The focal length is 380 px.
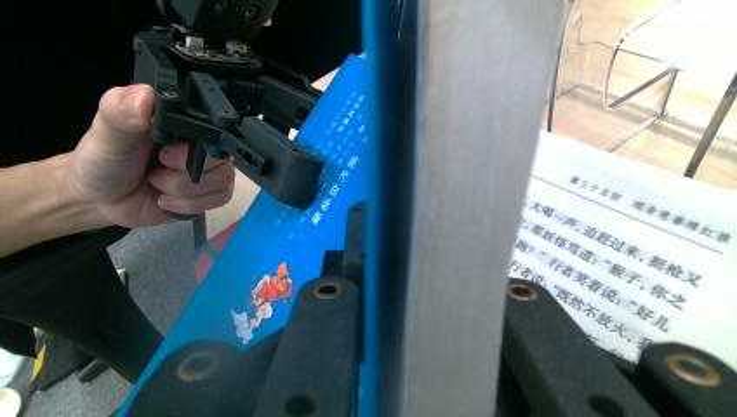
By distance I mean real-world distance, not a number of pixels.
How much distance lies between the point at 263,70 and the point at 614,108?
286 millimetres

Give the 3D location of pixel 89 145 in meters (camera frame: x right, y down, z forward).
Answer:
(-0.151, -0.034, 0.204)

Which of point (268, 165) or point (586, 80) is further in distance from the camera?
point (586, 80)

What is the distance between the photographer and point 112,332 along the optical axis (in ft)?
1.360

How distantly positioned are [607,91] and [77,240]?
0.487m

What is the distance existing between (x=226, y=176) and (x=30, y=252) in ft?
0.762

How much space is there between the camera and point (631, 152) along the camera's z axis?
283 millimetres

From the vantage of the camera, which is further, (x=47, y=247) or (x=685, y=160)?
(x=47, y=247)

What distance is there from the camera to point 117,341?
0.423m

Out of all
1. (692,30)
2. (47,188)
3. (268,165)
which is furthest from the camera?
(692,30)

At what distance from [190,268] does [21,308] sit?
1133 mm

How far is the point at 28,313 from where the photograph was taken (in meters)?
0.348

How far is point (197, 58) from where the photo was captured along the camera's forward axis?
181 millimetres

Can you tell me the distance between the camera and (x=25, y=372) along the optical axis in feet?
3.897

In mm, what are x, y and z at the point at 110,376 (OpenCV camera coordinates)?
(-782, 512, 1139)

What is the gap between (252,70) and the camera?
0.200 m

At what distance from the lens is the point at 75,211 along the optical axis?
24.8 cm
